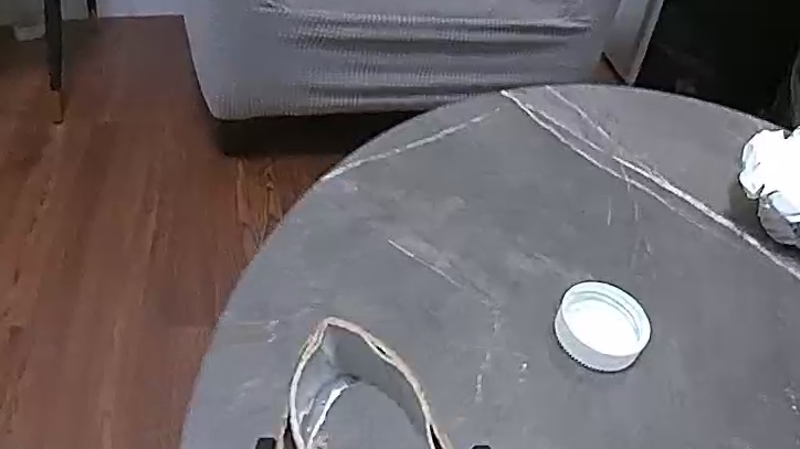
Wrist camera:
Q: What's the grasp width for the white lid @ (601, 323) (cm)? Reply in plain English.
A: The white lid @ (601, 323): about 3.1 centimetres.
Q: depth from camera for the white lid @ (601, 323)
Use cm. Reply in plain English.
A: The white lid @ (601, 323) sits about 20.9 centimetres away.
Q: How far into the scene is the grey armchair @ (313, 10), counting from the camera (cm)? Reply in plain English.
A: It's about 88.4 centimetres away.
